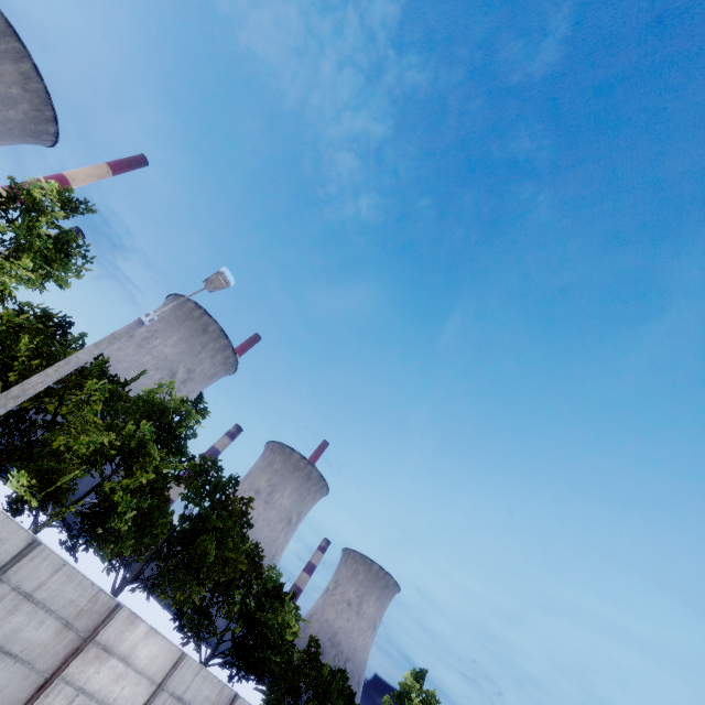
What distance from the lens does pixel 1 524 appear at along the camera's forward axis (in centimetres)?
852

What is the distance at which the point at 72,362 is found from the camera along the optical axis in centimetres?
839

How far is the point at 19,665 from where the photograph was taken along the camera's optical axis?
8.60m

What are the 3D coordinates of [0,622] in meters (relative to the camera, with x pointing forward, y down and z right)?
(8.41, 6.46, -8.40)

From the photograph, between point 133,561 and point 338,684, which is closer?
point 133,561

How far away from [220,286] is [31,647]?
10126 millimetres

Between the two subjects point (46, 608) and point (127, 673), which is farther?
point (127, 673)

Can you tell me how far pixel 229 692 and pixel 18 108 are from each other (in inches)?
3695

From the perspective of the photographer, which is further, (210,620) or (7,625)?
(210,620)

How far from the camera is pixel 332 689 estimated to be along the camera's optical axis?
20297mm

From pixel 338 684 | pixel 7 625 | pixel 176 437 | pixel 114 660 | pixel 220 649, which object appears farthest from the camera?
pixel 220 649

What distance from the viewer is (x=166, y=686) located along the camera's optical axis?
11.0 metres

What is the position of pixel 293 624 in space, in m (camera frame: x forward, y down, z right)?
(18.66, 14.37, -3.12)

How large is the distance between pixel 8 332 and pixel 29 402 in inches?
104

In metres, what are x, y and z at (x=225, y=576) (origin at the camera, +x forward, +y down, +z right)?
(14.02, 8.91, -5.06)

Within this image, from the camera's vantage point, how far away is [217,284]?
9.13 metres

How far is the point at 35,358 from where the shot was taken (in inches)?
476

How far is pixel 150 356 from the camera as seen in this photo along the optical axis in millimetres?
72688

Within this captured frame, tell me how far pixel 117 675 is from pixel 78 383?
9970 mm

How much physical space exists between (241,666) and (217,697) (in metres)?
7.37

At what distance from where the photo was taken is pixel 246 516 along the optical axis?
1673 centimetres

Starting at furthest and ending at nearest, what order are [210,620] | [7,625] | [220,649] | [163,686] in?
[220,649] → [210,620] → [163,686] → [7,625]

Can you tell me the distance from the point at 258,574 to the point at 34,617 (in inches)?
537
